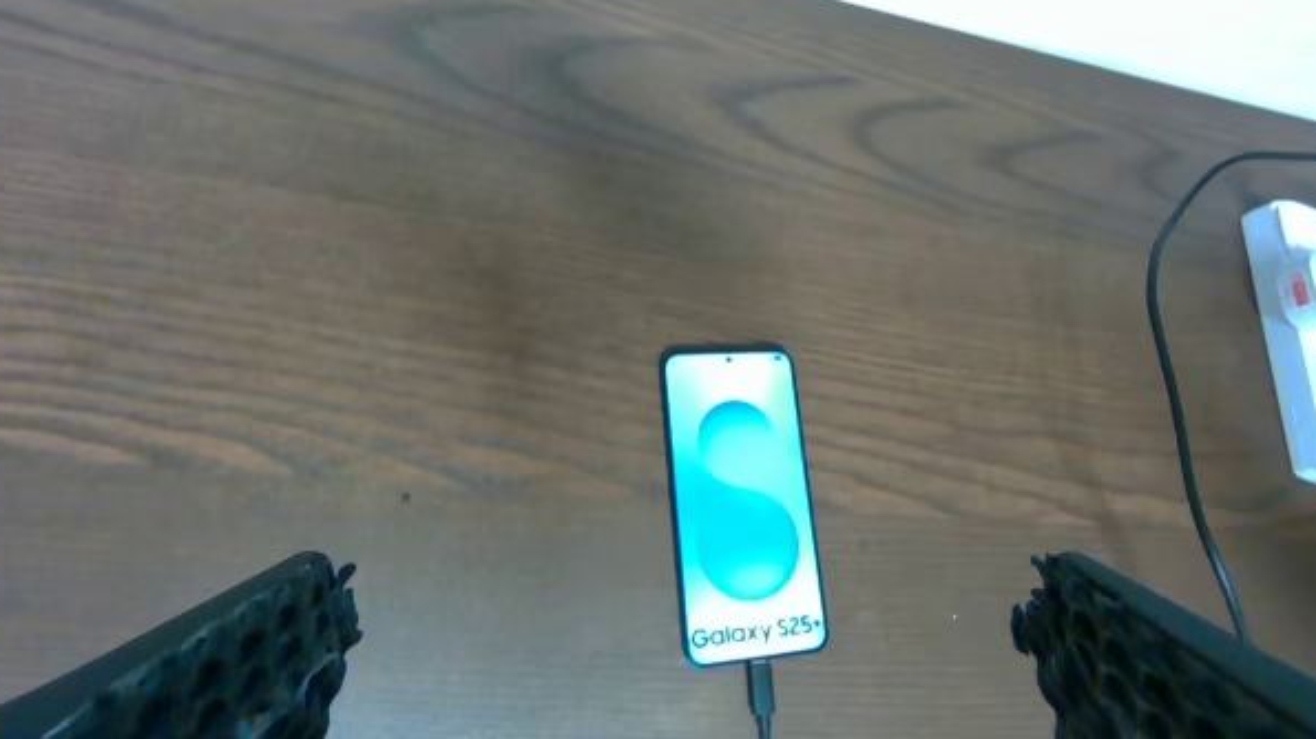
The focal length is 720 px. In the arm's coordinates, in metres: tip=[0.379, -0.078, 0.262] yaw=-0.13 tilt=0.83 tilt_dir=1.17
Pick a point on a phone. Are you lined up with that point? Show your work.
Phone: pixel (737, 472)
Spot straight below the gripper: (519, 588)
Offset right in the picture ≈ 0.105 m
Offset up in the picture ≈ 0.058 m
Picture right, in the arm's axes = (cos(yaw), sin(yaw)) = (cos(-0.13), sin(-0.13)) = (0.992, -0.130)
Picture up, in the arm's axes = (-sin(yaw), cos(yaw)) = (0.130, 0.992)
Move = offset right · picture right + offset up · picture up = 0.105 · (0.992, -0.130) + 0.058 · (0.130, 0.992) = (0.112, 0.044) m
Goal = tip + move = (0.379, -0.078) + (0.112, 0.044) = (0.491, -0.034) m
Length of the move = √(0.112² + 0.044²) = 0.120 m
Lined up (within 0.02 m)? 0.120 ≥ 0.02, so no
